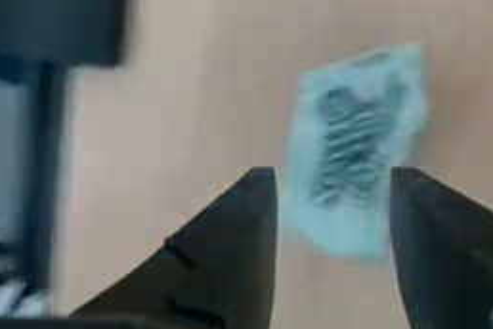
[INFO] the sachet - width: 2.9 centimeters
[INFO] the sachet tip-to-tip length: 5.0 centimeters
